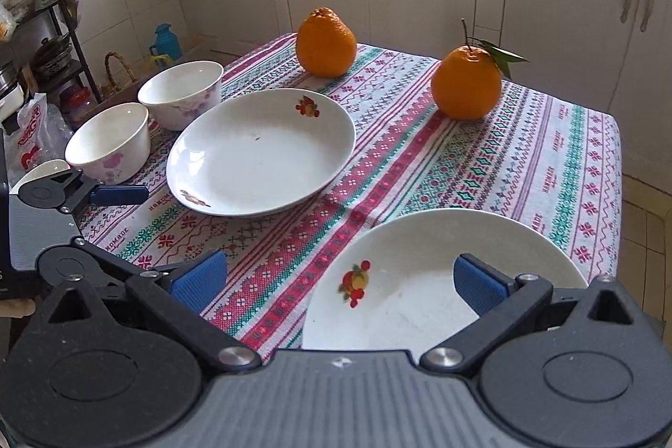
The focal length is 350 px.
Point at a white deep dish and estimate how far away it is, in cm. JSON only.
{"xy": [267, 150], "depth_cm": 36.0}
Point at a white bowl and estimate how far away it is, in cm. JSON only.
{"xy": [120, 154], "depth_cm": 30.7}
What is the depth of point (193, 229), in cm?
29.1
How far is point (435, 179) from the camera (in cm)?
31.7
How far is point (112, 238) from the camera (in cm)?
28.7
